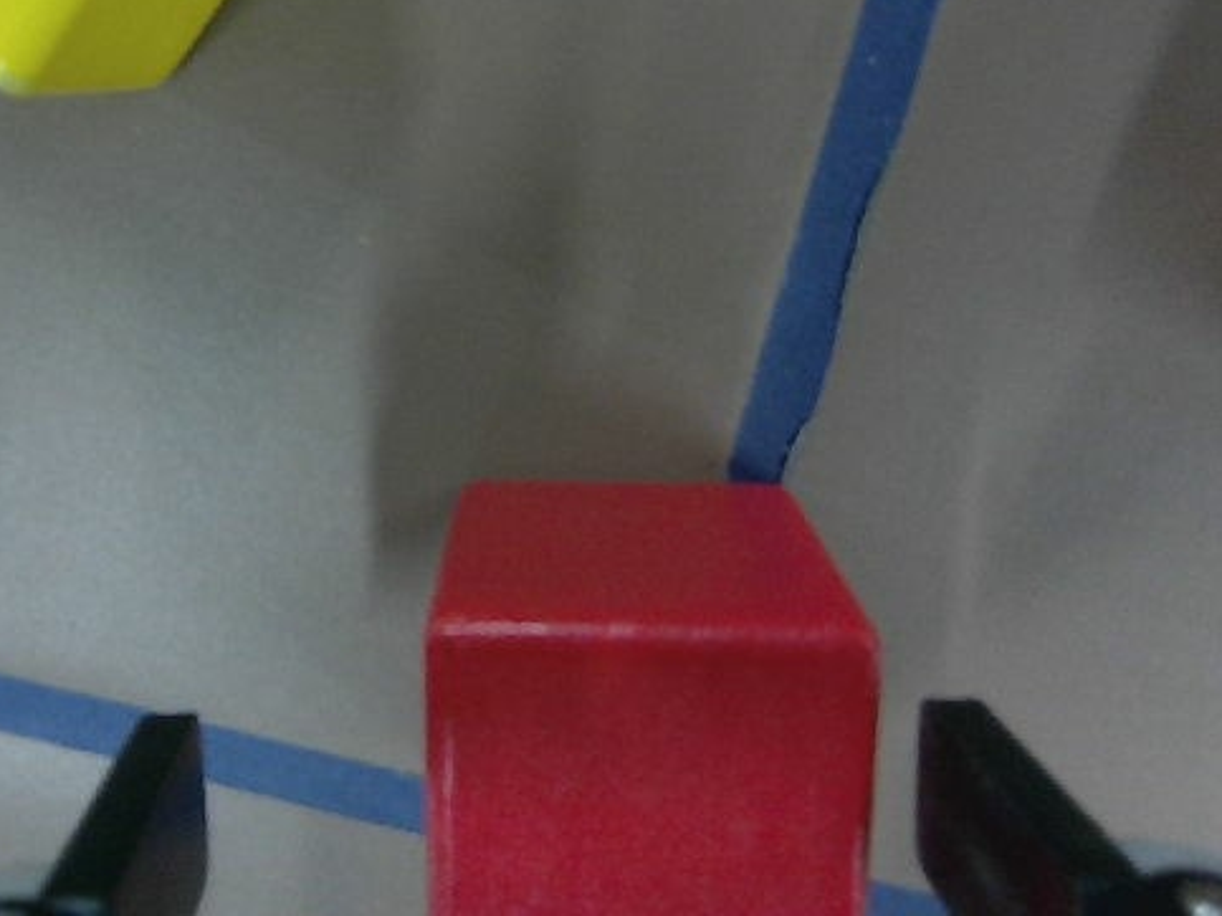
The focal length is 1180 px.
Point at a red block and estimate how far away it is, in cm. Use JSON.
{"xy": [654, 651], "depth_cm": 12.6}
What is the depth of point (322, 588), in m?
0.18
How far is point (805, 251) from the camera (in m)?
0.17
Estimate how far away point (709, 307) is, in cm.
16.9
